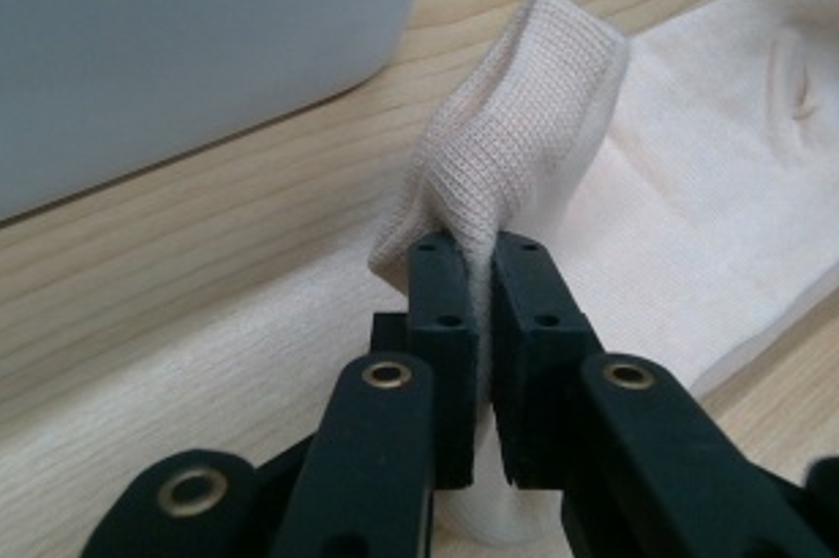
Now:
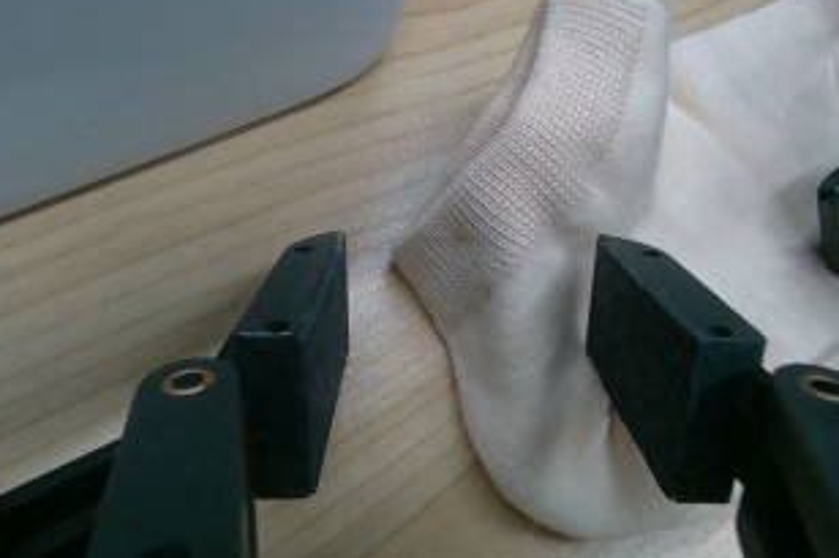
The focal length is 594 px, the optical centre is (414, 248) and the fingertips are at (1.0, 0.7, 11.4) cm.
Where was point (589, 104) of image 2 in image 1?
[547, 107]
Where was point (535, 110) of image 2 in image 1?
[505, 105]
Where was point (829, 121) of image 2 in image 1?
[746, 130]
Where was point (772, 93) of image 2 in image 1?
[686, 108]
